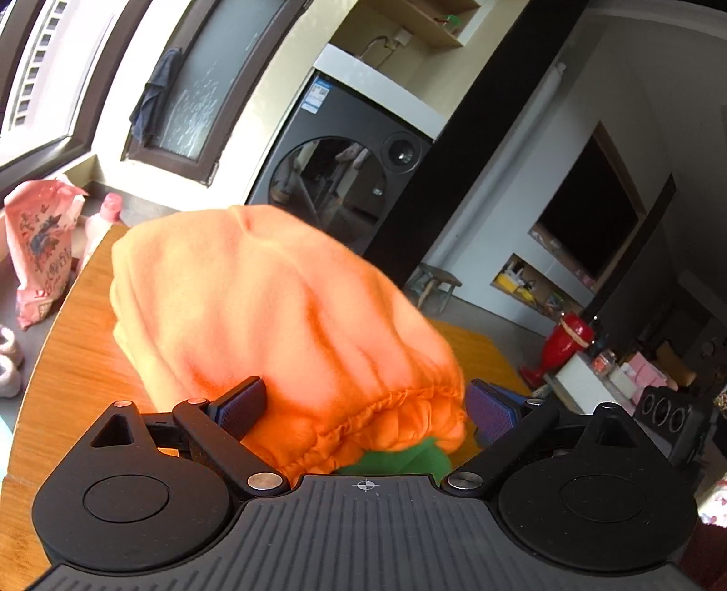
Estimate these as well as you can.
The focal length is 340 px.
How far from the camera would you say pixel (164, 178) is? (in metres) Tell me briefly. The picture puts pixel (164, 178) at a depth of 1.21 m.
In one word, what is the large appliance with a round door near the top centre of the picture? Washer
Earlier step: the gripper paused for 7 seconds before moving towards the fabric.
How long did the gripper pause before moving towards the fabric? The gripper paused for 7 seconds.
What's the z-distance of pixel (597, 72) from the camera? (in metres) Use a full sentence. From where the picture was taken, pixel (597, 72) is about 1.75 m away.
From the camera's point of view, which is nearer: pixel (520, 340) or the gathered elastic hem at (388, 412)? Use a full sentence. Between pixel (520, 340) and the gathered elastic hem at (388, 412), the lens is nearest to the gathered elastic hem at (388, 412).
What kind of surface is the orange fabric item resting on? A wooden tabletop
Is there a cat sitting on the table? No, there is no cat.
Along the viewing direction, how far away is pixel (567, 483)? (in metres) Answer in a sentence. The distance between the camera and pixel (567, 483) comes out to 0.05 m.
